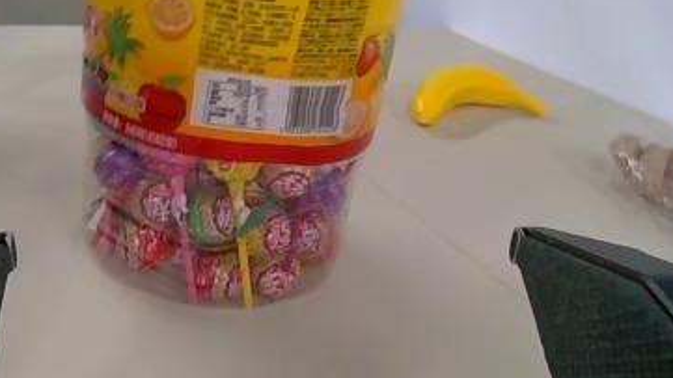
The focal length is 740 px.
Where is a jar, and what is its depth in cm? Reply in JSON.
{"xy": [241, 51], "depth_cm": 27.4}
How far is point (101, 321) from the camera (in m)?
0.33
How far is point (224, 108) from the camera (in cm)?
28.5
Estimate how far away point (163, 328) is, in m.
0.33
